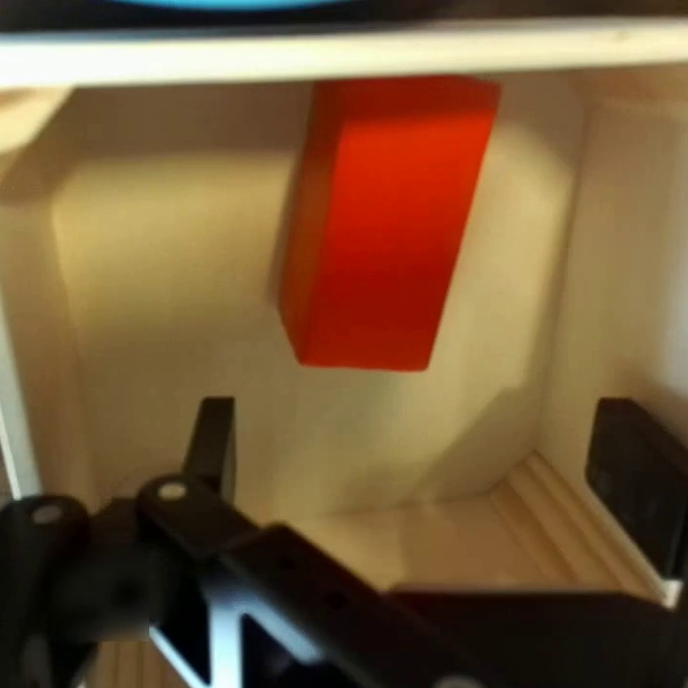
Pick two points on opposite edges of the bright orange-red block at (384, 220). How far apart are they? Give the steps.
Physical size: about 4.0 cm
Edge pixels: (289, 199), (462, 238)
Apparent size = sqrt((462 - 289)^2 + (238 - 199)^2) = 177 px
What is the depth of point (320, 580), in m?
0.088
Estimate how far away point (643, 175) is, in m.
0.151
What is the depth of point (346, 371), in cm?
18.7
